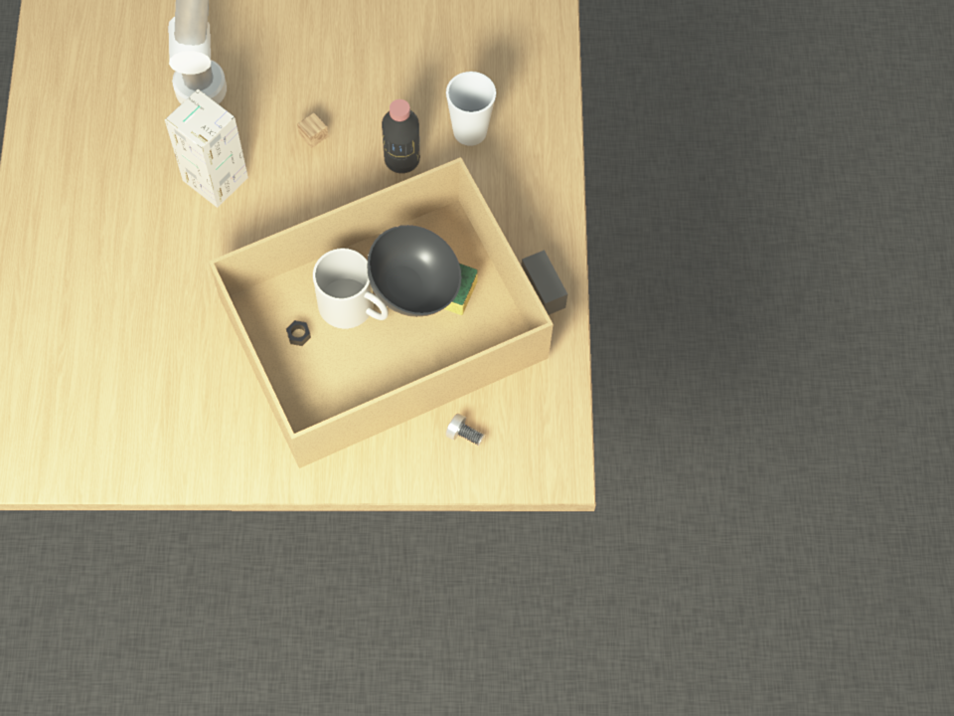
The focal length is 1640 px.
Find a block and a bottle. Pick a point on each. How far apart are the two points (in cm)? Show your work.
Block: at (545, 281), depth ≈ 242.1 cm
Bottle: at (400, 137), depth ≈ 244.9 cm
Gap across the image ≈ 30.4 cm
Depth gap = 244.9 - 242.1 = 2.8 cm
Straight-line distance = sqrt(gap across the image^2 + depth gap^2) = sqrt(30.4^2 + 2.8^2) = 30.5 cm
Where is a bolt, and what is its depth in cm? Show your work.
Location: (463, 431)
Edges: (449, 423), (483, 440)
Apparent size = sqrt((483 - 449)^2 + (440 - 423)^2) = 38 px
Actual size ≈ 5.4 cm
Depth = focal length * actual size / apparent size = 1640 * 5.4 / 38 = 233.1 cm
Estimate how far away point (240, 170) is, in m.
2.499
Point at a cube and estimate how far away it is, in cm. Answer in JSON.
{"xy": [312, 130], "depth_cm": 253.3}
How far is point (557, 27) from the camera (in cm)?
265.6
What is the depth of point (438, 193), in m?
2.473
